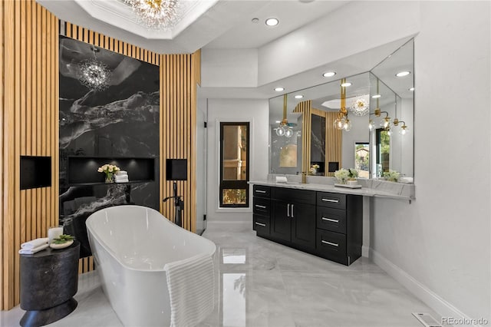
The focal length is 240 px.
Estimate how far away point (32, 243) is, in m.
2.068
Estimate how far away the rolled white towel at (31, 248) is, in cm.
202.7
